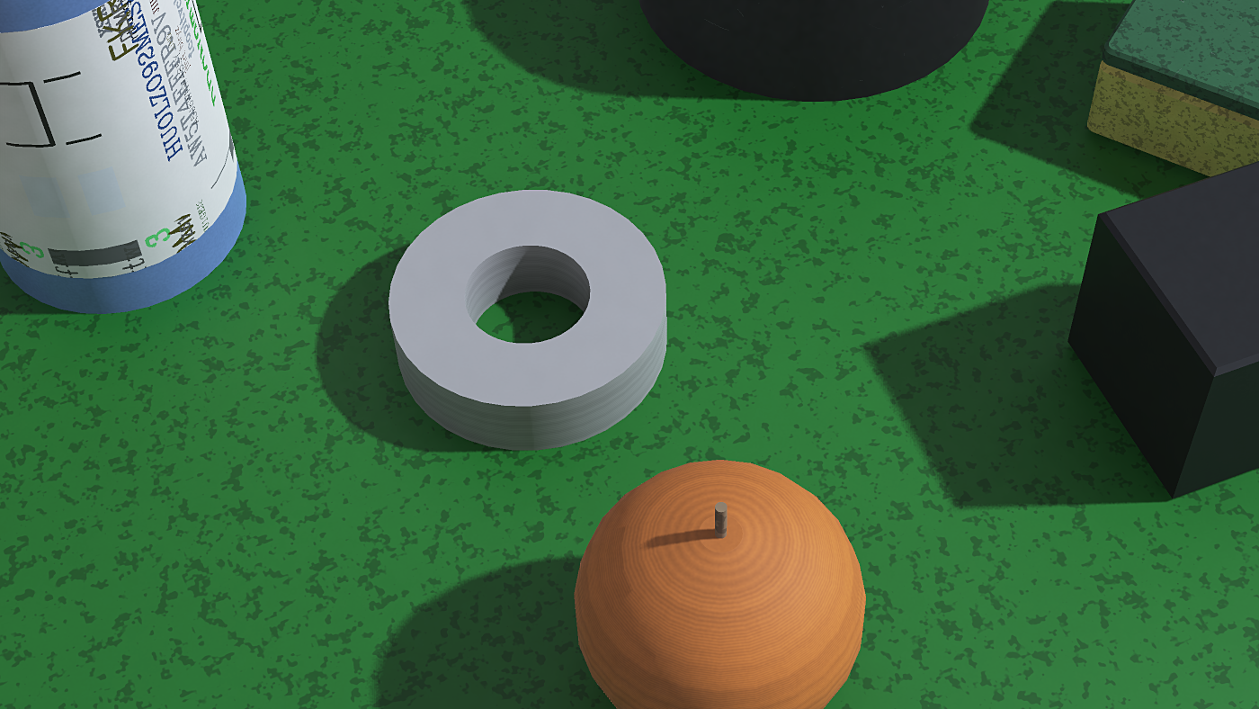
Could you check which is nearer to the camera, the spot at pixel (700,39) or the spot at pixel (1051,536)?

spot at pixel (1051,536)

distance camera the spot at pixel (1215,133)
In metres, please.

0.54

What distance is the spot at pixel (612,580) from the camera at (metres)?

0.43

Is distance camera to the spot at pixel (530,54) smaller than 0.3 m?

No.

